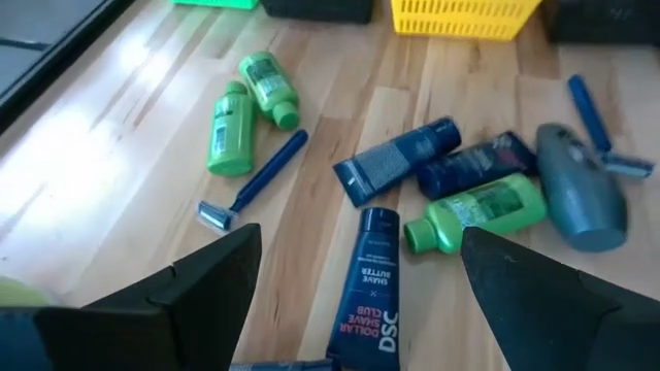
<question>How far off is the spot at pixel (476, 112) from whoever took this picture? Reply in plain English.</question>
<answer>Somewhere near 0.317 metres.</answer>
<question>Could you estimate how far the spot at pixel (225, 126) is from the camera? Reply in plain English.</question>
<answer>Around 0.294 metres.</answer>
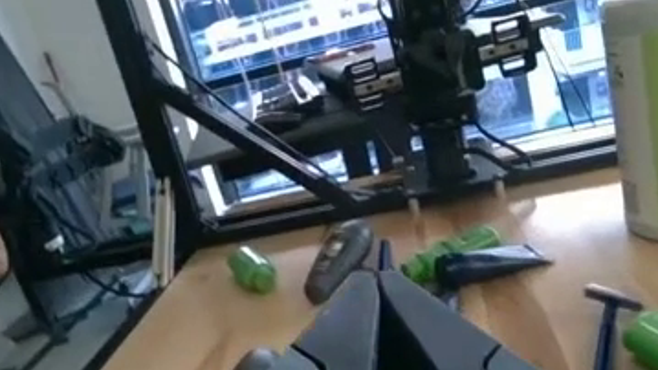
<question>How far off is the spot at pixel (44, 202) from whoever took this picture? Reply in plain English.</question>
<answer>Somewhere near 0.835 metres.</answer>
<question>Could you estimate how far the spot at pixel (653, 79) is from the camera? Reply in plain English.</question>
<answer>Around 0.466 metres.</answer>
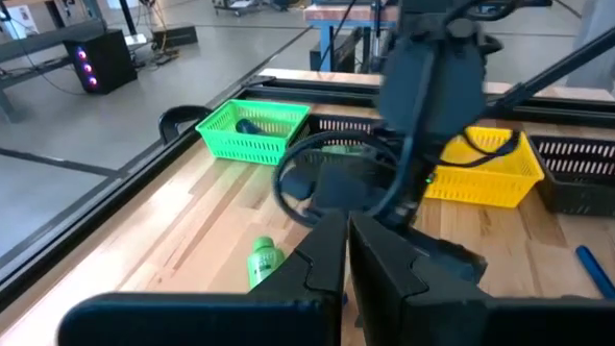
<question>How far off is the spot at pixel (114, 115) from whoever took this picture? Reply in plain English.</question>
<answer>Somewhere near 2.919 metres.</answer>
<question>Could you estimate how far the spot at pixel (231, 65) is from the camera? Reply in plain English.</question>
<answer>Around 3.847 metres.</answer>
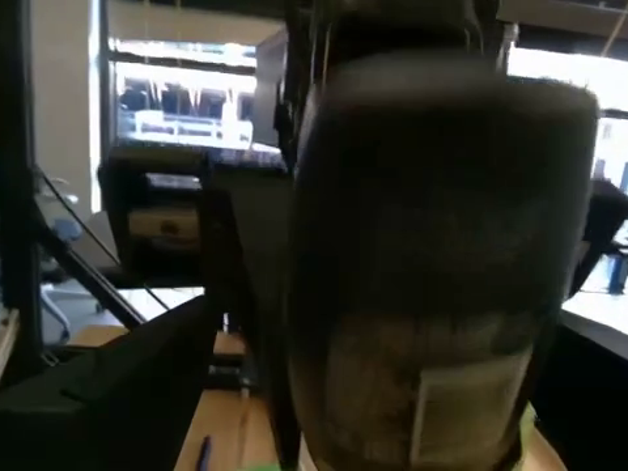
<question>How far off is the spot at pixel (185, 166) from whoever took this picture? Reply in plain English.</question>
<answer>Somewhere near 0.144 metres.</answer>
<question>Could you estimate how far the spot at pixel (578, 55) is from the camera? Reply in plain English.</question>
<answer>Around 3.324 metres.</answer>
